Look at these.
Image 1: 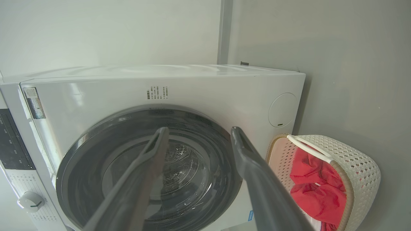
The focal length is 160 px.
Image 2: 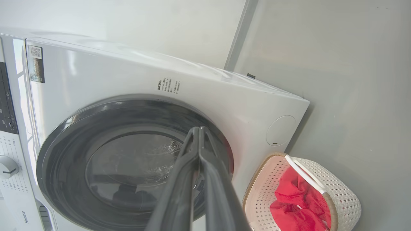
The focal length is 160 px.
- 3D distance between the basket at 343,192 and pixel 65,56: 64.6 centimeters
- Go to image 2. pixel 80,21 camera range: 74.0 centimeters
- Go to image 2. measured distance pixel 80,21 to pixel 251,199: 109.4 centimeters
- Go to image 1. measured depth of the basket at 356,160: 31.8 centimeters
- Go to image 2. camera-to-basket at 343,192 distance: 34.1 centimeters
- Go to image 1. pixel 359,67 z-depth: 35.2 centimeters
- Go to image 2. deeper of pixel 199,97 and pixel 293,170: pixel 293,170
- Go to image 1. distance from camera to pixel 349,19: 35.8 centimeters
